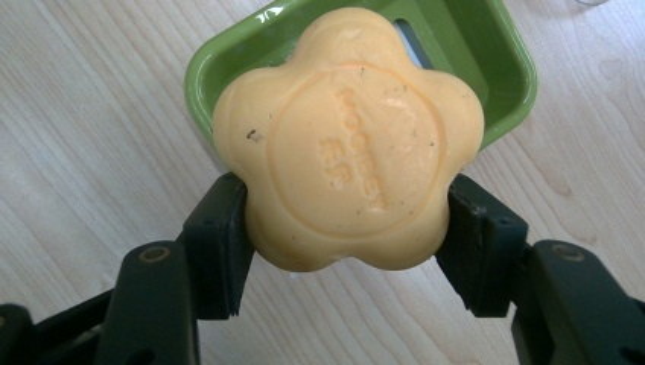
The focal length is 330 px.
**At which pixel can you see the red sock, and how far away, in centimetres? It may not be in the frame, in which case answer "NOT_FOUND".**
NOT_FOUND

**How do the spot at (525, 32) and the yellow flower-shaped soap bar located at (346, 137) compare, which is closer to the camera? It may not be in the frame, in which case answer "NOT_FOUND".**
The yellow flower-shaped soap bar located at (346, 137).

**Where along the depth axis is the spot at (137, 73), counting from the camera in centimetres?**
14.7 centimetres.

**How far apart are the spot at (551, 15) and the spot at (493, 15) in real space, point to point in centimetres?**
8.5 centimetres.

